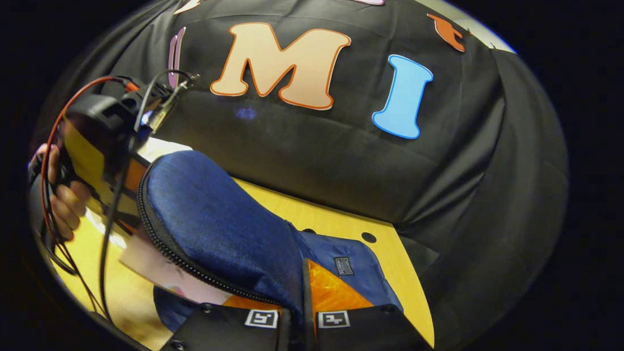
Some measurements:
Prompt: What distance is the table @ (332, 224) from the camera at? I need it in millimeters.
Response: Estimated at 528 mm.

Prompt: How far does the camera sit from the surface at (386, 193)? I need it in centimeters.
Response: 55.9 cm from the camera.

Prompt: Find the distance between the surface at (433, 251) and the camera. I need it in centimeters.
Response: That's 62.8 cm.

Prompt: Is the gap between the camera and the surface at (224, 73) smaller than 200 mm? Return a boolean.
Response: false

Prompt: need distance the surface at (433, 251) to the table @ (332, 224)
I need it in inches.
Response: Roughly 21.7 in in a straight line.

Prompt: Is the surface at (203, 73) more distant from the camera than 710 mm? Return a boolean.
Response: false

